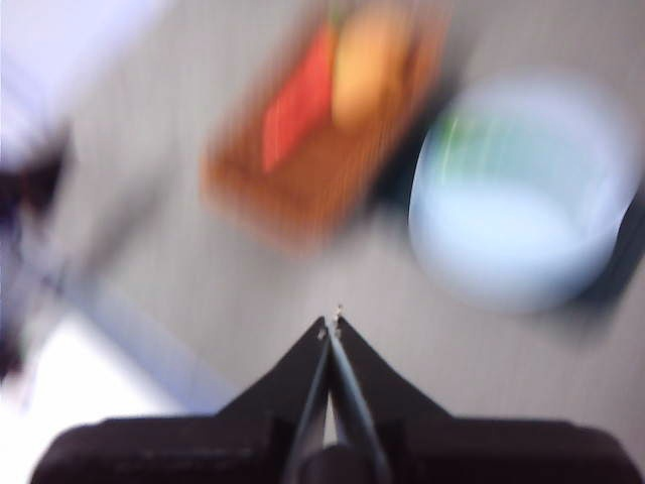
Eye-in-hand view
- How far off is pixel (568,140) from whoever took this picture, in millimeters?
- About 485 mm.
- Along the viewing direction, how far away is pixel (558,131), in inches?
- About 19.4 in.
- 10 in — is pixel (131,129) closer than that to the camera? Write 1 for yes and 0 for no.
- 0
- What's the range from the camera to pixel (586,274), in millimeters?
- About 425 mm.
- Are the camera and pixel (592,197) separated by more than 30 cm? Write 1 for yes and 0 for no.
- 1
